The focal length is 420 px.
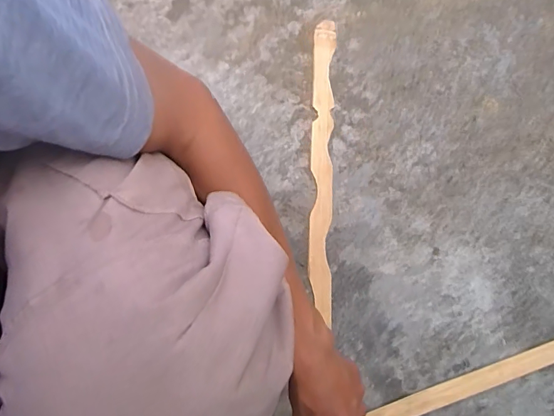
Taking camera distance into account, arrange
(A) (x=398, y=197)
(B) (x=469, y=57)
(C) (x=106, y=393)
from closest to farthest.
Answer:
(C) (x=106, y=393) → (A) (x=398, y=197) → (B) (x=469, y=57)

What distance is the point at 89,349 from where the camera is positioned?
0.154 m

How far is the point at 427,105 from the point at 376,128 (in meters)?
0.104

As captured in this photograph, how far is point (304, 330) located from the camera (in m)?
0.372

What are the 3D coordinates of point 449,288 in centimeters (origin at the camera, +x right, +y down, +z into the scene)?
(26.5, 12.4, 61.0)

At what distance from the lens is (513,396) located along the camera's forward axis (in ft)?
1.794

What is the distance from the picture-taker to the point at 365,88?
759 millimetres

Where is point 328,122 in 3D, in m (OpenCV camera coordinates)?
(0.061, -0.092, 0.480)

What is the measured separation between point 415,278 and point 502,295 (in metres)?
0.134

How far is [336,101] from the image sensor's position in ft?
2.473

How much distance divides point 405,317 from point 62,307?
0.529 meters

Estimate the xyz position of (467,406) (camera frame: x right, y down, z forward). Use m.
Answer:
(0.269, 0.279, 0.544)

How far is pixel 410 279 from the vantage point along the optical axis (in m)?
0.620

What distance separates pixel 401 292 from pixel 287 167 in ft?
0.888

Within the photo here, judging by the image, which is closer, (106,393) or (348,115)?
(106,393)

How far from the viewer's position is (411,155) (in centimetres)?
70.3

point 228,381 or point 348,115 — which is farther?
point 348,115

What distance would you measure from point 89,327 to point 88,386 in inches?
0.80

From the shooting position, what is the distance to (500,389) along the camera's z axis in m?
0.550

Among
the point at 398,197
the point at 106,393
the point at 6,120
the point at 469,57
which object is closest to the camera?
the point at 106,393

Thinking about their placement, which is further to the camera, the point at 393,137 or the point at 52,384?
the point at 393,137

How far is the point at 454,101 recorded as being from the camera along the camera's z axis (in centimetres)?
74.1

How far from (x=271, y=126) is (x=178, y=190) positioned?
484 mm
